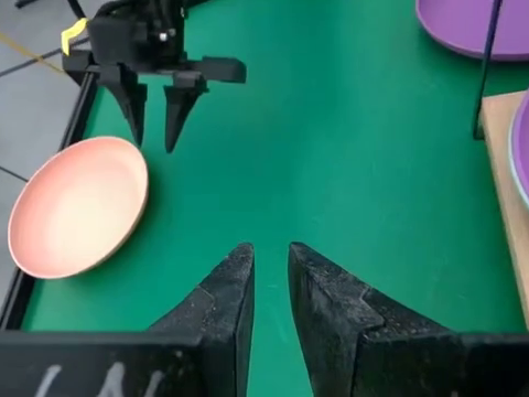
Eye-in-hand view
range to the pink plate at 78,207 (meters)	0.467
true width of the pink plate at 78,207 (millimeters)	195
